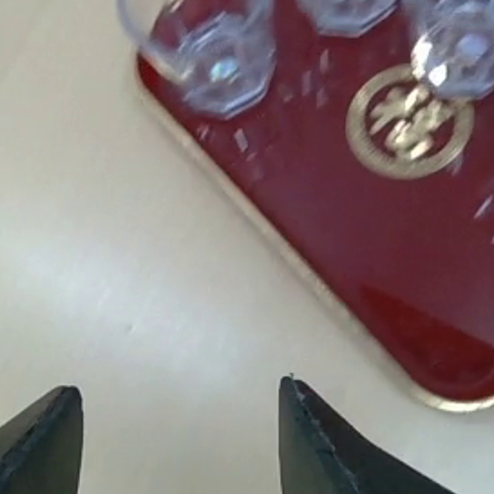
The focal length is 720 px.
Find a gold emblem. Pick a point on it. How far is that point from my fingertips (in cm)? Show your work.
Where the fingertips would meet: pixel (179, 400), depth: about 14.9 cm
Gold emblem: pixel (404, 131), depth: about 32.7 cm
Ahead = object depth - fingertip depth = 32.7 - 14.9 = 17.8 cm
Right of the fingertips: about 9.7 cm
Down from the fingertips: about -10.0 cm
Distance = sqrt(ahead^2 + right^2 + down^2) = sqrt(17.8^2 + 9.7^2 + (-10.0)^2) = 22.6 cm
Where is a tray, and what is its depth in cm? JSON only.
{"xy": [473, 274], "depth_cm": 30.7}
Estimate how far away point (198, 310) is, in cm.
33.4
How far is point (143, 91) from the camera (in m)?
0.359
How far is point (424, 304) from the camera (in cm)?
30.8
